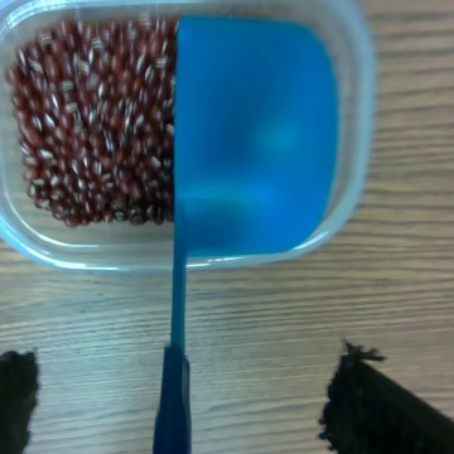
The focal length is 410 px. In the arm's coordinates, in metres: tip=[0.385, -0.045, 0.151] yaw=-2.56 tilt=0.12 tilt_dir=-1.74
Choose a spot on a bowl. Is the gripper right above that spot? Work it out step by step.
Bowl: pixel (117, 246)
Spot straight below the gripper: (171, 220)
Error right in the image ≈ -0.025 m
Error up in the image ≈ -0.007 m
Image right, in the arm's axes = (cos(yaw), sin(yaw)) = (cos(-2.56), sin(-2.56)) = (-0.836, -0.549)
Image up, in the arm's axes = (-sin(yaw), cos(yaw)) = (0.549, -0.836)
Move = error right * image right + error up * image up = -0.025 * (-0.836, -0.549) + (-0.007) * (0.549, -0.836) = (0.017, 0.020) m
Target = tip + move = (0.385, -0.045) + (0.017, 0.020) = (0.402, -0.025) m
Length of the move = sqrt(0.017^2 + 0.020^2) = 0.026 m
Lined up (within 0.02 m)? 0.026 >= 0.02, so no
